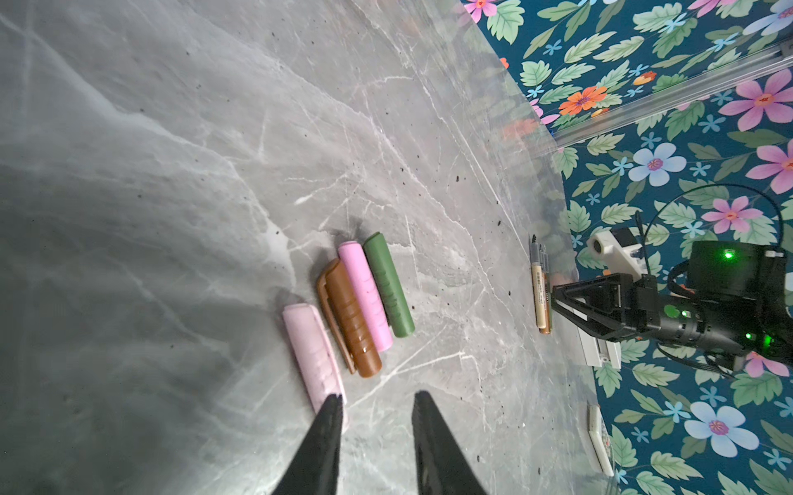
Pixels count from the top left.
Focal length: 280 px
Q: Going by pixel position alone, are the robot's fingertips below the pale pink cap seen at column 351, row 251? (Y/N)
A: Y.
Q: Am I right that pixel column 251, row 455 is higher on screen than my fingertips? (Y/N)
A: N.
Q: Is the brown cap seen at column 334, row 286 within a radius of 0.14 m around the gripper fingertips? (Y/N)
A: Y.
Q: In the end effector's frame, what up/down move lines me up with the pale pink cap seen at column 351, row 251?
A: 0.023 m up.
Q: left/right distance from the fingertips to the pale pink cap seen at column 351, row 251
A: 0.014 m left.
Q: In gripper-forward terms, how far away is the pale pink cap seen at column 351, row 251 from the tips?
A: Approximately 0.068 m.
